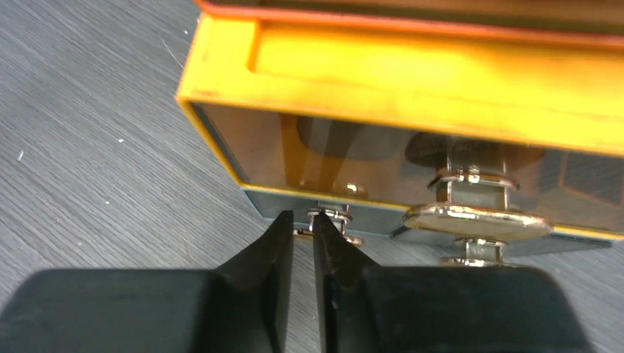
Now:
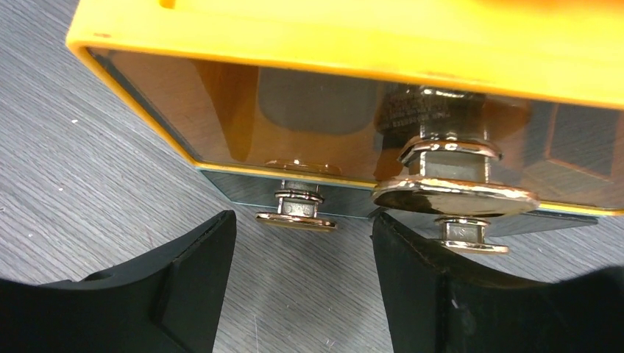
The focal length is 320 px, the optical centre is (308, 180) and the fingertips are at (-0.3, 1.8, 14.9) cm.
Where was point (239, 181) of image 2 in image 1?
[277, 200]
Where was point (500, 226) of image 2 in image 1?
[517, 246]
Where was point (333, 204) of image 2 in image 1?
[358, 222]
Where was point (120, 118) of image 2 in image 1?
[161, 138]
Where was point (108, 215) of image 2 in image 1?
[149, 227]
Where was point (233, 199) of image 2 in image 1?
[265, 215]
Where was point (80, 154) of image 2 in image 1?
[125, 170]
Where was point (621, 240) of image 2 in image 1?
out of view
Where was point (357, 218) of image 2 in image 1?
[380, 235]
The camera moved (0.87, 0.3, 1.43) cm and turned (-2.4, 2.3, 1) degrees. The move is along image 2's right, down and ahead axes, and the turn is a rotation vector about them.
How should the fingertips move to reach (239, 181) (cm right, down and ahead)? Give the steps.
In image 1: (277, 200)
Lens distortion: small
With the camera's turn undone = (277, 200) rotated by (2.4, -2.3, -1) degrees = (264, 187)
Shift in x = 264 - 239 = 25 px
Pixels from centre = 264 - 308 = -44 px
Depth = (focal length × move right - pixels from centre × move ahead) / shift = (320 × 0.87 - (-44) × 1.43) / 25 = (278.4 - (-62.92)) / 25 = 341.32 / 25 = 13.7 cm
Right of the camera = (x - centre x) × depth / focal length = (239 - 308) × 13.7 / 320 = -3.0 cm
Down from the camera = (y - centre y) × depth / focal length = (181 - 180) × 13.7 / 320 = 0.0 cm
From the fingertips = (right, down, depth) - fingertips = (-3.0, 0.0, 13.7) - (-0.3, 1.8, 14.9) = (-2.7, -1.8, -1.2) cm
Between the fingers? no
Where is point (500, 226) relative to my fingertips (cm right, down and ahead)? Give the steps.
In image 1: (517, 246)
Lens distortion: small
With the camera's turn undone = (517, 246) rotated by (2.4, -2.3, -1) degrees = (499, 227)
Shift in x = 499 - 500 = -1 px, too small to triangulate
Depth by eye ≈ 15.0 cm
Right of the camera = (x - centre x) × depth / focal length = (500 - 308) × 15.0 / 320 = 9.0 cm
Down from the camera = (y - centre y) × depth / focal length = (226 - 180) × 15.0 / 320 = 2.2 cm
From the fingertips = (right, down, depth) - fingertips = (9.0, 2.2, 15.0) - (-0.3, 1.8, 14.9) = (9.3, 0.4, 0.1) cm
Between the fingers? no
